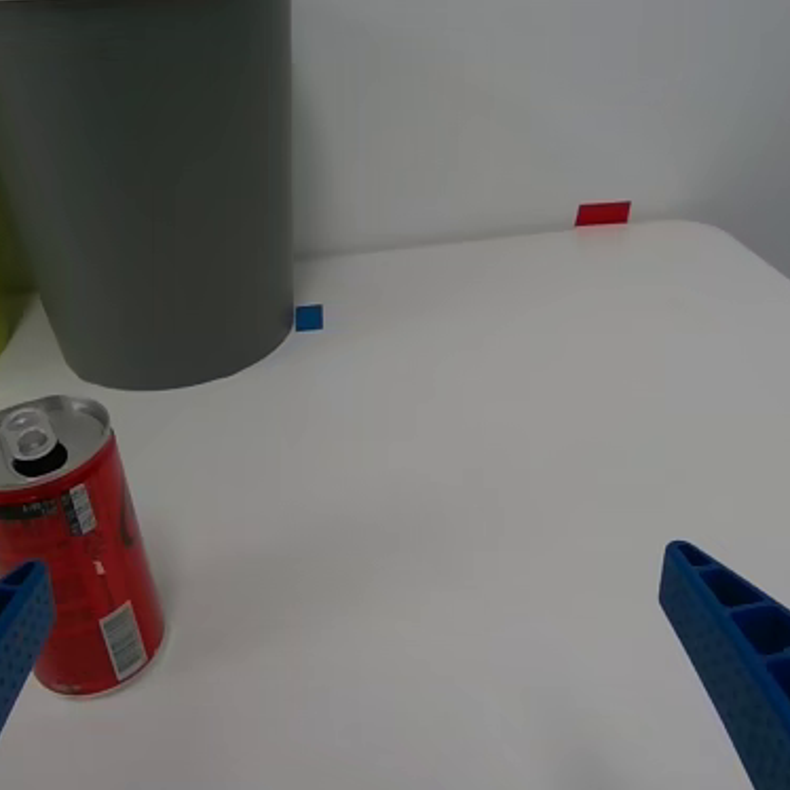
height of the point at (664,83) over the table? 0.113 m
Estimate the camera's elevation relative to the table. 0.256 m
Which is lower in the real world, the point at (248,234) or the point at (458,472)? the point at (458,472)
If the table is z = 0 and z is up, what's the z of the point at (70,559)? 0.069 m
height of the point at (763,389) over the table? 0.000 m
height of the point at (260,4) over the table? 0.210 m
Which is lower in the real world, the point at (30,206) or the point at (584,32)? the point at (30,206)
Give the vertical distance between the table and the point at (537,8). 0.175 m
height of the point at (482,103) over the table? 0.110 m
